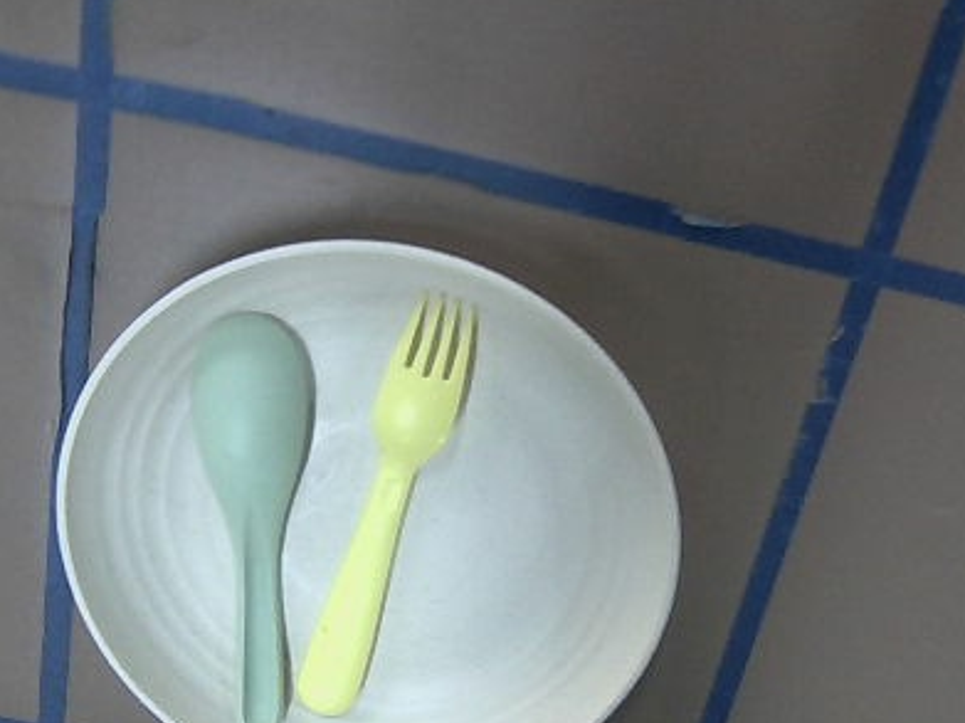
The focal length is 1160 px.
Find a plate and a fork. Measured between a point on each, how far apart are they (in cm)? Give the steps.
Plate: pixel (539, 549), depth: about 40.3 cm
Fork: pixel (428, 366), depth: about 36.5 cm
Gap across the image: about 6.8 cm
Depth gap = 40.3 - 36.5 = 3.8 cm
Total distance = sqrt(gap across the image^2 + depth gap^2) = sqrt(6.8^2 + 3.8^2) = 7.8 cm
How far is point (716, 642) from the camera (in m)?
0.42
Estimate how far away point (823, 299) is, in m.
0.37
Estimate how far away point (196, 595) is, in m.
0.41
